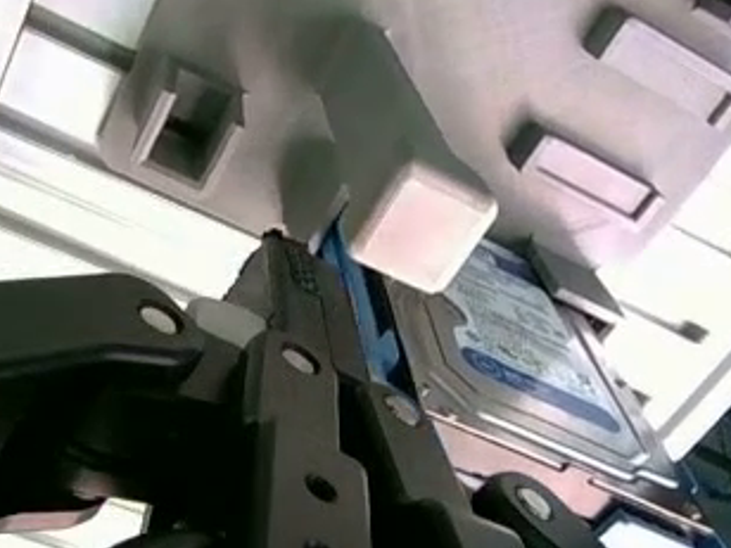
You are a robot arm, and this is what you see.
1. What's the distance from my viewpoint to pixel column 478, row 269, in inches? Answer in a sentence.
Pixel column 478, row 269 sits 13.6 in from the camera.
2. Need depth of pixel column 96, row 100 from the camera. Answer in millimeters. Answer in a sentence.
The estimated depth of pixel column 96, row 100 from the camera is 345 mm.
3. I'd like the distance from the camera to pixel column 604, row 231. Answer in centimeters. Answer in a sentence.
From where the picture was taken, pixel column 604, row 231 is about 39.3 cm away.
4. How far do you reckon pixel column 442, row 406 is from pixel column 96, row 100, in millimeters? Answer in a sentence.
The estimated distance from pixel column 96, row 100 to pixel column 442, row 406 is 184 mm.
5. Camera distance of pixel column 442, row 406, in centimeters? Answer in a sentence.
From the viewpoint of this photo, pixel column 442, row 406 is 24.6 cm away.
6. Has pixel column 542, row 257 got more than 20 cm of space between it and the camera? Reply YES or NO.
YES
